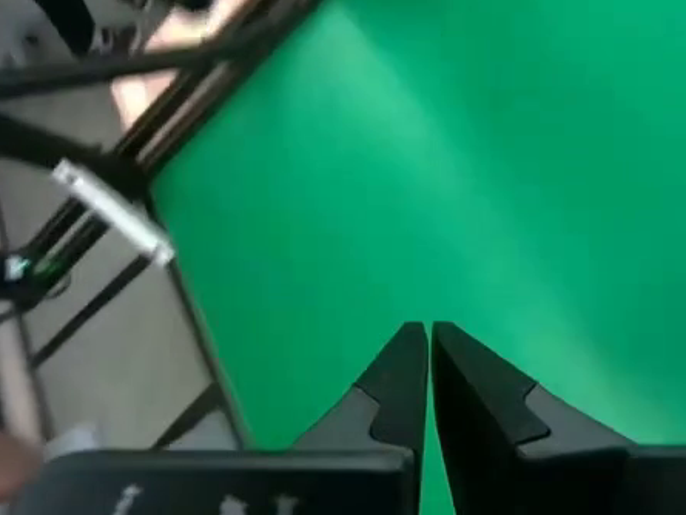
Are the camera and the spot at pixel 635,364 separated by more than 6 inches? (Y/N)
Y

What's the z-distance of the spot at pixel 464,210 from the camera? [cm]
42.2 centimetres

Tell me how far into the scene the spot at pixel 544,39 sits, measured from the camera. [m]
0.406 metres

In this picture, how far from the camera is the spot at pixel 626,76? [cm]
36.5 centimetres

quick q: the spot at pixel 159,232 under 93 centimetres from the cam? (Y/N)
Y

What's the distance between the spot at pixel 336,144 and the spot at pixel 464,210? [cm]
15.9 centimetres

